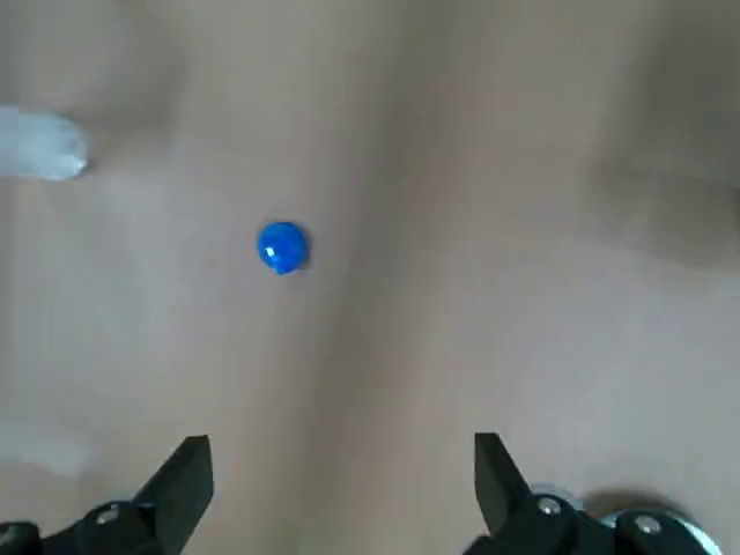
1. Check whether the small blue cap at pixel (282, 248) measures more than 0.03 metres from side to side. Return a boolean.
true
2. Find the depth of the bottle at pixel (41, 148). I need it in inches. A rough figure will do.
~21 inches
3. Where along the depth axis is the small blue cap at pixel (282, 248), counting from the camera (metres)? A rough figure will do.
~0.57 metres
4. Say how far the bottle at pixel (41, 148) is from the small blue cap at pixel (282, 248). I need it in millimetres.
~316 millimetres
